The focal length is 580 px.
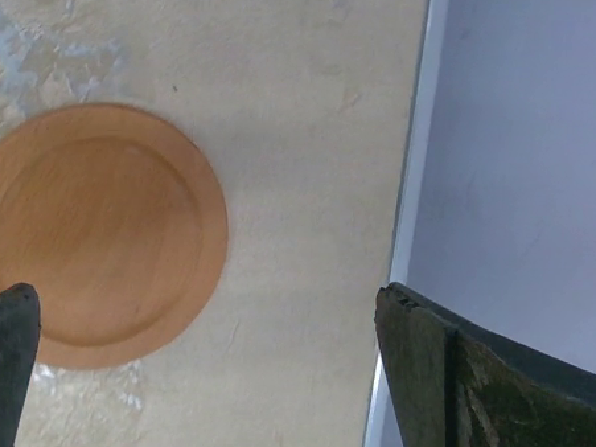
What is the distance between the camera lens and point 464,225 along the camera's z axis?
27.3cm

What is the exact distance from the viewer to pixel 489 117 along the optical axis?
262 mm

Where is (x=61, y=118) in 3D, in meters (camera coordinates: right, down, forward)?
(-0.072, -0.032, 0.167)

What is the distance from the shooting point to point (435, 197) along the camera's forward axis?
0.911 feet

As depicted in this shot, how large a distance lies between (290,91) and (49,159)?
90mm

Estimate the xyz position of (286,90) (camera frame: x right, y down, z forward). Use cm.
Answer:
(-0.5, -4.8, 21.1)

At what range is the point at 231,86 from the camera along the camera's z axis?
20.0 centimetres

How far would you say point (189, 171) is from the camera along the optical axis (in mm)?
192

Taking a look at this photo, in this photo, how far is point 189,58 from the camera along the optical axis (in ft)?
0.622

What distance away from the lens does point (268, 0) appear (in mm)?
200

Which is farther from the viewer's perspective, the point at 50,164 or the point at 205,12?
the point at 205,12

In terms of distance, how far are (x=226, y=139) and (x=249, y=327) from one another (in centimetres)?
7.4

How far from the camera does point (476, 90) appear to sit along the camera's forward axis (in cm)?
26.3

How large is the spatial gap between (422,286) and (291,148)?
0.352 ft

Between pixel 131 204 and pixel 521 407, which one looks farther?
pixel 131 204

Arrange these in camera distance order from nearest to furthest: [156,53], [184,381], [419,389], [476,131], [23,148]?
1. [419,389]
2. [23,148]
3. [156,53]
4. [184,381]
5. [476,131]

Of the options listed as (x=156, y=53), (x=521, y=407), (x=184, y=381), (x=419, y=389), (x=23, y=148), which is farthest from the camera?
(x=184, y=381)

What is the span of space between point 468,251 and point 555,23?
0.324 ft

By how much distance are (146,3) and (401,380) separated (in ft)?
0.442

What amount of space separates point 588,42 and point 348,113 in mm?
89

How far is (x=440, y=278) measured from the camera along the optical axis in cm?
28.2

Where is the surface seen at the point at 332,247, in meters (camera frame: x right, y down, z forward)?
(0.013, 0.010, 0.237)
